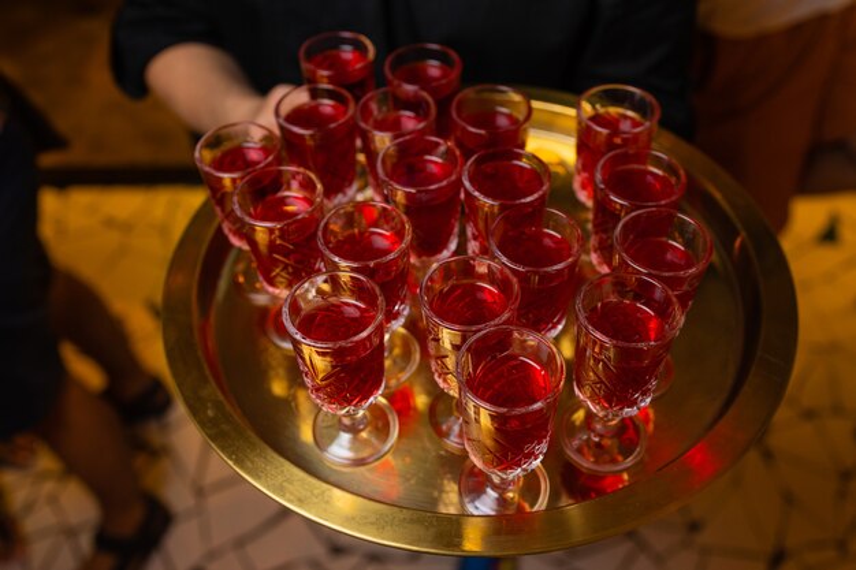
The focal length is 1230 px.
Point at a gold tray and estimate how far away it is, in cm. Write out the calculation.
Location: (427, 472)
Endpoints: (192, 417), (793, 351)
Size in pixels = √((793 - 192)² + (417 - 351)²) = 605 px
Real size ≈ 37.2 cm
Depth = focal length · real size / size in pixels = 1230 · 37.2 / 605 = 75.6 cm
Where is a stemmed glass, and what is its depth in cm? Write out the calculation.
Location: (617, 368)
Endpoints: (595, 472), (636, 275)
Size in pixels = √((636 - 595)² + (472 - 275)²) = 201 px
Real size ≈ 11.7 cm
Depth = focal length · real size / size in pixels = 1230 · 11.7 / 201 = 71.6 cm
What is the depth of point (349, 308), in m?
0.729
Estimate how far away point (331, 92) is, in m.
0.848
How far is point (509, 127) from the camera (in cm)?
81.5
